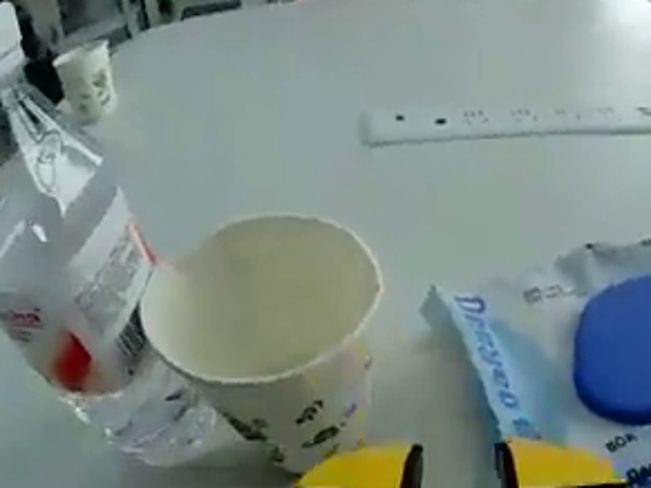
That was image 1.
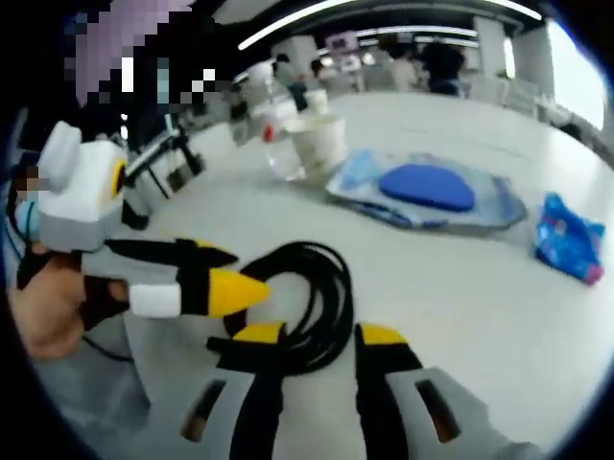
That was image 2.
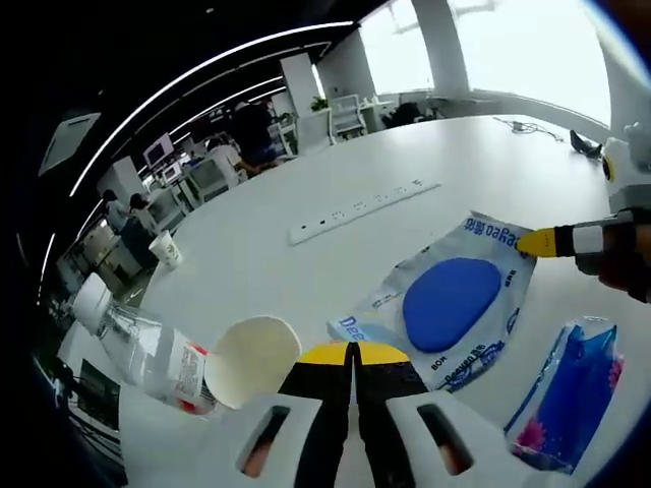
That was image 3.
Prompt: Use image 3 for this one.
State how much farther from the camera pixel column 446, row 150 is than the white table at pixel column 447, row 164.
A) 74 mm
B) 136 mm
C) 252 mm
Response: A) 74 mm

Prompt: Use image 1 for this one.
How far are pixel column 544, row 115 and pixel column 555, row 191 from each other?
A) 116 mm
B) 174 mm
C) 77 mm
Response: A) 116 mm

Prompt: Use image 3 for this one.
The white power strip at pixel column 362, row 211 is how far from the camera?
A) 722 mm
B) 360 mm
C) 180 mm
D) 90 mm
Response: B) 360 mm

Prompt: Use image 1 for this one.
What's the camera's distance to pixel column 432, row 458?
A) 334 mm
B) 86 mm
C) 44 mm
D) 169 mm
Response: D) 169 mm

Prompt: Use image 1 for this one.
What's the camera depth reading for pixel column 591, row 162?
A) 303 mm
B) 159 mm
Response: A) 303 mm

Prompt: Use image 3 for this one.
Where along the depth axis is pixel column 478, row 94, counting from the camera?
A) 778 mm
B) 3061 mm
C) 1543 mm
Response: C) 1543 mm

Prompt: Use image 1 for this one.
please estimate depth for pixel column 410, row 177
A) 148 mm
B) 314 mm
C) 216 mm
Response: B) 314 mm

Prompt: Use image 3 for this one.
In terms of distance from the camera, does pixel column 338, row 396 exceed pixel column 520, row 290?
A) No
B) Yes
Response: A) No

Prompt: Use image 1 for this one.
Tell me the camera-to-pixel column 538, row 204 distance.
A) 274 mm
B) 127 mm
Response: A) 274 mm

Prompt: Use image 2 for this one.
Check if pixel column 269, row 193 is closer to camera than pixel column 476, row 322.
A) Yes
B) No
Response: B) No

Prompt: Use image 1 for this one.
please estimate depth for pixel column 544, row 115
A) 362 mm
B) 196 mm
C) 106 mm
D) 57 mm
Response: A) 362 mm

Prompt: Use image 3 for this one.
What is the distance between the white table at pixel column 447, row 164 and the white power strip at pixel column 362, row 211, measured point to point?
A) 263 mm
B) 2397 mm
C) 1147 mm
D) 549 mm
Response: A) 263 mm

